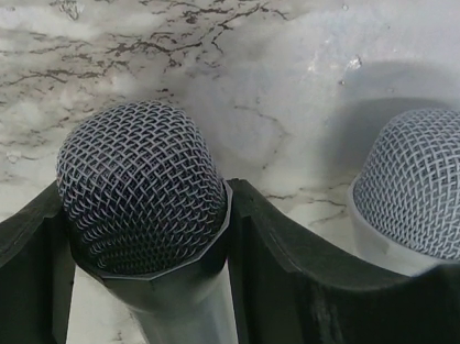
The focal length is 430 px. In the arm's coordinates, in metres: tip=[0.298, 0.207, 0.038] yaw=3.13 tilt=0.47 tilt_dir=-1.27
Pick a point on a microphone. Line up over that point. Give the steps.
Microphone: pixel (145, 197)
Going straight down, the gripper lands at: (154, 191)
Error right in the picture ~ 0.004 m
Error up in the picture ~ 0.018 m
Picture right, in the arm's axes = (cos(yaw), sin(yaw)) = (cos(3.13), sin(3.13)) = (-1.000, 0.012)
Picture up, in the arm's axes = (-sin(yaw), cos(yaw)) = (-0.012, -1.000)
Move = error right * picture right + error up * picture up = 0.004 * (-1.000, 0.012) + 0.018 * (-0.012, -1.000) = (-0.004, -0.018) m
New position = tip + move = (0.298, 0.207) + (-0.004, -0.018) = (0.294, 0.189) m
Distance to move = sqrt((-0.004)**2 + (-0.018)**2) = 0.018 m
Lined up before the move (within 0.02 m)? 0.018 < 0.02, so yes
